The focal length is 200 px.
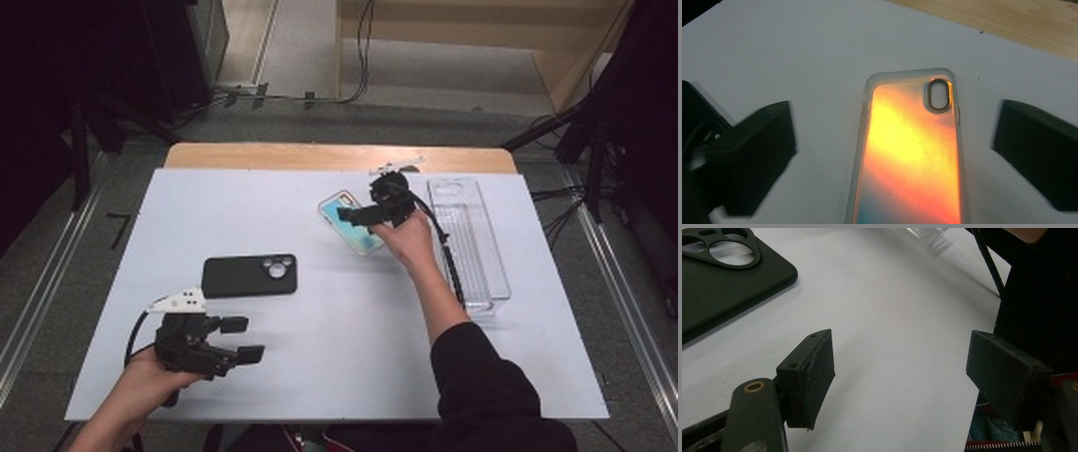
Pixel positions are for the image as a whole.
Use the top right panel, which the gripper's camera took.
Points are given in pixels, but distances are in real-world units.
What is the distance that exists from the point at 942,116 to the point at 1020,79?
70 mm

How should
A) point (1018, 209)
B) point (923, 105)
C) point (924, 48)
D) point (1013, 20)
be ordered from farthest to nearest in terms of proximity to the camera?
1. point (1013, 20)
2. point (924, 48)
3. point (923, 105)
4. point (1018, 209)

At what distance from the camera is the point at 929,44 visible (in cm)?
19.9

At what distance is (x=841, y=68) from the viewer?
8.16 inches

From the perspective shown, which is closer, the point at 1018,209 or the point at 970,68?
the point at 1018,209

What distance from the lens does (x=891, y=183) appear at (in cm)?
14.1

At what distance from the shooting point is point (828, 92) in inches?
7.68

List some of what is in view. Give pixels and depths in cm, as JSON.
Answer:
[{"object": "iridescent phone case", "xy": [911, 154], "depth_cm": 14.8}]

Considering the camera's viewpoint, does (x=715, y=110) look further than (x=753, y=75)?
No

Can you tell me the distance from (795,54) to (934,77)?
0.160 meters

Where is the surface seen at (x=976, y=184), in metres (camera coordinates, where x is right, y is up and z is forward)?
(0.062, -0.046, 0.129)

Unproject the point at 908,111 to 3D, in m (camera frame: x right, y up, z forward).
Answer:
(0.024, 0.000, 0.167)

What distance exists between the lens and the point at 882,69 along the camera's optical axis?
0.641 feet

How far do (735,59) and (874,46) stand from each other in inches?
7.14

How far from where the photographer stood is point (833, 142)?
6.56 inches

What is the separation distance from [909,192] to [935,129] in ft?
0.165

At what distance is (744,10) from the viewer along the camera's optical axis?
31.1cm

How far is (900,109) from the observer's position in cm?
16.9
